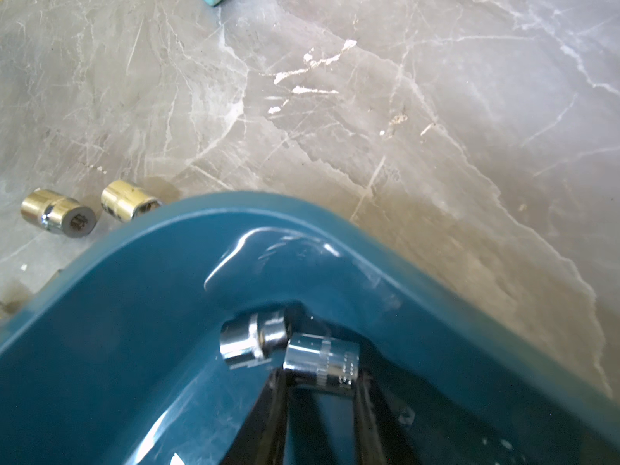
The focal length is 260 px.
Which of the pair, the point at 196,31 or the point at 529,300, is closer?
the point at 529,300

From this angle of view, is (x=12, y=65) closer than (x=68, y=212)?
No

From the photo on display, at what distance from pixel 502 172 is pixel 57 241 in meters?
0.243

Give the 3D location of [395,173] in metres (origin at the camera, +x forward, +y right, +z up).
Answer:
(0.135, 0.044, 0.028)

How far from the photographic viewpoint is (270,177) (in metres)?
0.145

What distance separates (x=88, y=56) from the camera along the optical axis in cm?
21.5

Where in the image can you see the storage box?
(128,307)

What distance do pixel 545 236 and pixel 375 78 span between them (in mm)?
119

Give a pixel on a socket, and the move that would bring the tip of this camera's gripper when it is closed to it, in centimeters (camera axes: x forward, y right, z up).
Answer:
(321,361), offset (-0.4, 0.3, 0.9)

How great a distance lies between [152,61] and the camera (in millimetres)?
199

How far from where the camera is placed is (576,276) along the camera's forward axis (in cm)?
10.7

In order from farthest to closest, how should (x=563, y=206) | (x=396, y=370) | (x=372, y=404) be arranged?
(x=563, y=206), (x=396, y=370), (x=372, y=404)

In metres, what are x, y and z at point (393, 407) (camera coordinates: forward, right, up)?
(0.093, 0.030, -0.058)

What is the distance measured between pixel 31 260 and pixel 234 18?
20.5cm

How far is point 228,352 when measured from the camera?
0.103 metres

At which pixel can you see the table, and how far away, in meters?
(418, 121), 0.145 meters

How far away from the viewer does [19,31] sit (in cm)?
24.8

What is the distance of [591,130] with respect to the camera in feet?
0.424

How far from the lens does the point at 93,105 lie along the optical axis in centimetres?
19.0

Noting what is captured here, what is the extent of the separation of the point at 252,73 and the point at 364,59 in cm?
7.5
